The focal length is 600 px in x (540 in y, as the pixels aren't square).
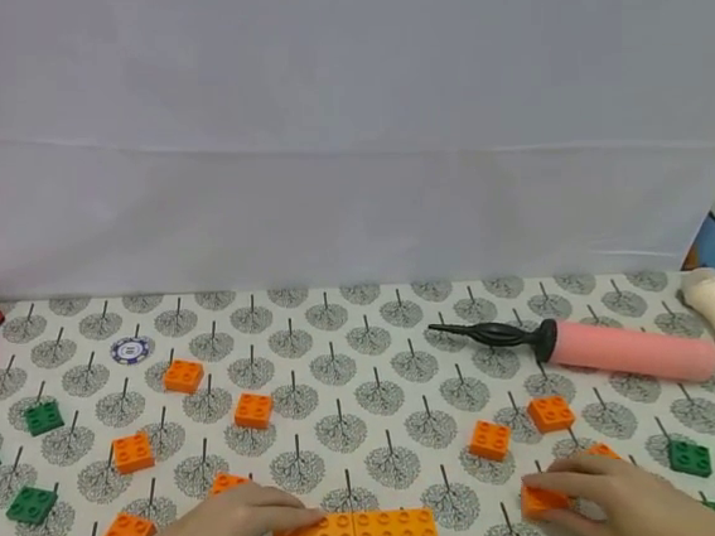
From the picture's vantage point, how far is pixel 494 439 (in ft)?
1.799

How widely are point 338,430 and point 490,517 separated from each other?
0.529ft

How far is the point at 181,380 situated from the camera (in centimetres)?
59.4

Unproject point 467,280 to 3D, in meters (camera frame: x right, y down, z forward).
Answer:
(0.134, 0.019, 0.759)

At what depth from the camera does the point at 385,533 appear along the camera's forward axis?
1.441ft

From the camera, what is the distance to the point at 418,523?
1.469 feet

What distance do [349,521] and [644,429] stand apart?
31.9 cm

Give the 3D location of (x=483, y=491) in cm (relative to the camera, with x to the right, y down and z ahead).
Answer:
(11.3, 22.1, 52.5)

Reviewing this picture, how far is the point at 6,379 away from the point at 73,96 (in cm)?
32.5

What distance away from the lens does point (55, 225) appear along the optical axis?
62.8cm

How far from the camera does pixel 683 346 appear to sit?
0.621m

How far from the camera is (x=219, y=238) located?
67.1cm

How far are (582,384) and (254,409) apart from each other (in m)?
0.341

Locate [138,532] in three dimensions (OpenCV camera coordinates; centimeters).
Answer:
(-17.9, 23.9, 45.4)

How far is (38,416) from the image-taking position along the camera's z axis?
55.1cm

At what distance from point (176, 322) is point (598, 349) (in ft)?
1.508

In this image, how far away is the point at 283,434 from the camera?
563 mm
